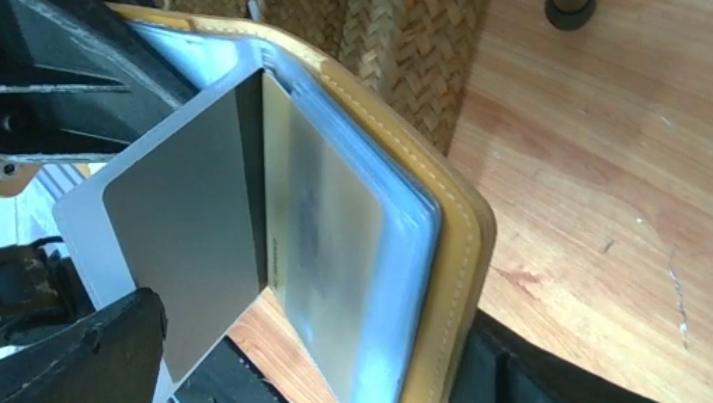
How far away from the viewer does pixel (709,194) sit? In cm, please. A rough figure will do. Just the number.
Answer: 23
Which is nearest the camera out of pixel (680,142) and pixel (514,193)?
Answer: pixel (680,142)
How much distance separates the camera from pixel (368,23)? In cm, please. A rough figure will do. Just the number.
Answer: 32
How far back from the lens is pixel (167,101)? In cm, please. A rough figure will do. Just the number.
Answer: 16
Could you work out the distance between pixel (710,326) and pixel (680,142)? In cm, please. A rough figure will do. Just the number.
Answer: 7
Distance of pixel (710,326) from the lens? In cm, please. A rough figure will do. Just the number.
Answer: 24
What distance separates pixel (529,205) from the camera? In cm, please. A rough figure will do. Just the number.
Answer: 28
